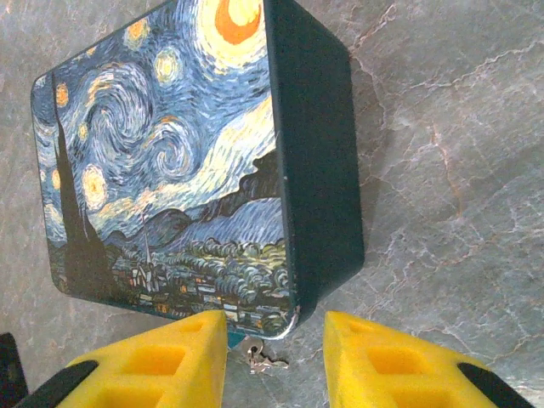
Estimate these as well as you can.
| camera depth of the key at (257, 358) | 21 centimeters |
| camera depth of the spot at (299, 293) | 11 centimeters |
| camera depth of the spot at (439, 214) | 15 centimeters |
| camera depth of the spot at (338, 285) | 14 centimeters |
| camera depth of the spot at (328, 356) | 9 centimeters |
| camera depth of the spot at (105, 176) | 16 centimeters |
